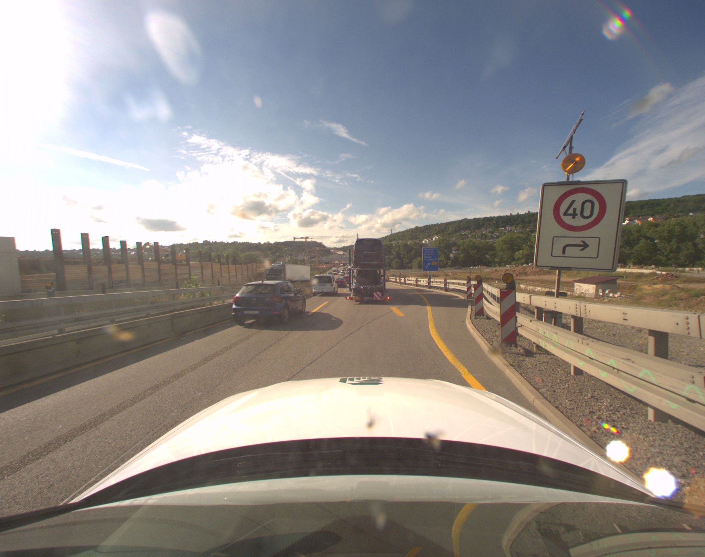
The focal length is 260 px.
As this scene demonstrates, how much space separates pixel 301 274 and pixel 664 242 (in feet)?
173

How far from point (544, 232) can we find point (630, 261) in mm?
1358

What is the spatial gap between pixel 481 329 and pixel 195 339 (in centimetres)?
736

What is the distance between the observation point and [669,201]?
14.3 ft

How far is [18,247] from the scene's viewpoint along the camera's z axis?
1920 centimetres

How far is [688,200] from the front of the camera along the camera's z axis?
13.5ft

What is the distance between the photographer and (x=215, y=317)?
901 centimetres

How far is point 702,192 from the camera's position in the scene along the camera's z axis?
404cm

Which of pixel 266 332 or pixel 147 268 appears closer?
pixel 266 332

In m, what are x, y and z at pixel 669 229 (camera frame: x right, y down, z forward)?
(4.99, -0.74, 4.22)

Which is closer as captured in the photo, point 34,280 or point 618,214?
point 618,214

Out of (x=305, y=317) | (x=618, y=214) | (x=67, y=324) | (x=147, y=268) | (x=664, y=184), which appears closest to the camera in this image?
(x=664, y=184)

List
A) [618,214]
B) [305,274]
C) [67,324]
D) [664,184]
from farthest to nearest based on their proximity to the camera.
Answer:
[305,274]
[67,324]
[618,214]
[664,184]

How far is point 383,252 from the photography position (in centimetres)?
1551

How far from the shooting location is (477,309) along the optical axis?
922 centimetres

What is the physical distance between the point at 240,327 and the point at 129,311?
3.32m

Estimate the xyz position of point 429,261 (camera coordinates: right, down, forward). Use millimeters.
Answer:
(9160, -1925, 33642)

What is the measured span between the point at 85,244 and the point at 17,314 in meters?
18.3

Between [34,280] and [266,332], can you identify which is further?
[34,280]

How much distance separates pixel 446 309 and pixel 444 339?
6396 mm

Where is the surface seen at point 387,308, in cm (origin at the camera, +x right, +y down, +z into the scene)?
(143, 150, 1258)

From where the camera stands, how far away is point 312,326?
812 cm

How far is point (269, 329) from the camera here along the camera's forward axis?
7859mm
